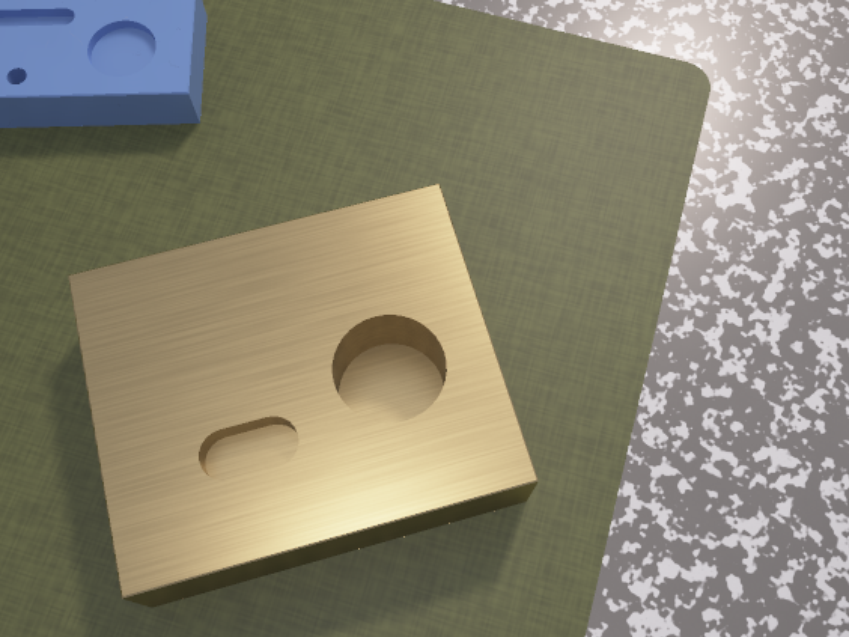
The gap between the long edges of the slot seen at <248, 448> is 1.6 cm.
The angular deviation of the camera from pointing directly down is 23 deg.
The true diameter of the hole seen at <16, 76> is 0.7 cm.
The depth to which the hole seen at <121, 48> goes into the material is 0.4 cm.
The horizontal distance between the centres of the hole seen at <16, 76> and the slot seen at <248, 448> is 17.5 cm.
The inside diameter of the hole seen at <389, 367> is 3.6 cm.
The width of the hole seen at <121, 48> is 2.6 cm.
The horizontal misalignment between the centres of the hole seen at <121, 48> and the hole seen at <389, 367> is 16.7 cm.
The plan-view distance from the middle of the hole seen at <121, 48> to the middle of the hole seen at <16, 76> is 4.0 cm.
